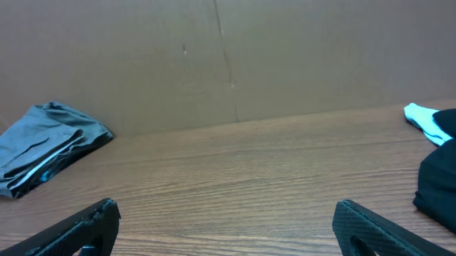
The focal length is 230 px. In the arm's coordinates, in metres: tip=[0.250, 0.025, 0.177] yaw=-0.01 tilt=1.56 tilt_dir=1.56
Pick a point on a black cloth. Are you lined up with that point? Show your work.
Black cloth: pixel (434, 202)
Spot straight below the gripper: below the image
Offset right in the image ≈ 0.217 m
Offset up in the image ≈ 0.138 m
Image right, in the arm's axes = (cos(yaw), sin(yaw)) = (cos(-0.01), sin(-0.01)) = (1.000, -0.010)
Image up, in the arm's axes = (-sin(yaw), cos(yaw)) = (0.010, 1.000)
Move = offset right × image right + offset up × image up = 0.217 × (1.000, -0.010) + 0.138 × (0.010, 1.000) = (0.218, 0.136) m
Goal = tip + move = (0.250, 0.025) + (0.218, 0.136) = (0.468, 0.161) m
Length of the move = √(0.218² + 0.136²) = 0.257 m
Lined up (within 0.02 m)? 0.257 ≥ 0.02, so no
